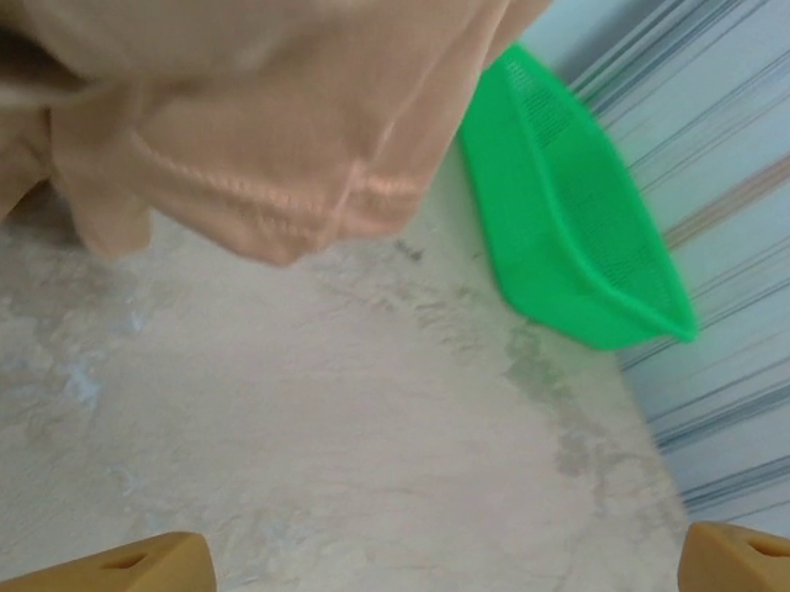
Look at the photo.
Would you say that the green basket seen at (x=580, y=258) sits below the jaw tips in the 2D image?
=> No.
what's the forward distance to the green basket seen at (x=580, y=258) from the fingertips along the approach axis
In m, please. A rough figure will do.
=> Looks like 0.38 metres.
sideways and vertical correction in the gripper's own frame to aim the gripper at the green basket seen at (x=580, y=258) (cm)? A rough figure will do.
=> Move 11 centimetres to the right and 7 centimetres down.
